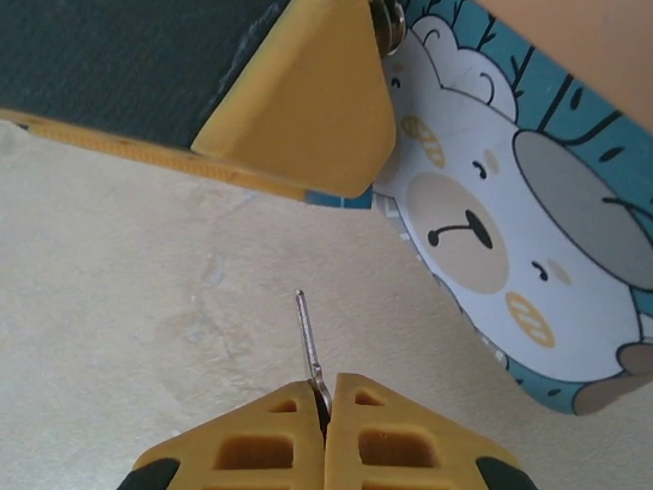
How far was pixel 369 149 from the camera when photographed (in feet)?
0.273

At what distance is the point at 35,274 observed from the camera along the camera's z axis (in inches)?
7.88

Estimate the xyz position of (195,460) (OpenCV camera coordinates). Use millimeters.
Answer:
(-18, 29, 65)

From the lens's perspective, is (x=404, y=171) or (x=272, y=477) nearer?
(x=272, y=477)

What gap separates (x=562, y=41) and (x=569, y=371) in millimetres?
55

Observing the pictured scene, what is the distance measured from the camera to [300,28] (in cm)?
6.0

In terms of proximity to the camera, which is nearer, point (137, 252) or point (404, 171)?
point (404, 171)

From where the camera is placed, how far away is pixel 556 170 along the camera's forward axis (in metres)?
0.069

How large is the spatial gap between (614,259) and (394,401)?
4.1cm

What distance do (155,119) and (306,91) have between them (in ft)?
0.068

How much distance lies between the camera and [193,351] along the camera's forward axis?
0.173 metres

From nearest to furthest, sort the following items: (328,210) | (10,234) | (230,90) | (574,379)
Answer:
1. (230,90)
2. (574,379)
3. (328,210)
4. (10,234)

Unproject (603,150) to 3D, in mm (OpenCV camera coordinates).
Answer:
(36, -12, 61)

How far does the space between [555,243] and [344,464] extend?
0.046 meters

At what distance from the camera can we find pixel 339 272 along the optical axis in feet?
0.571

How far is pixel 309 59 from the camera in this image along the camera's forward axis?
0.062 meters

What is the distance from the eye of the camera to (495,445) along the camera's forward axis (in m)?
0.069
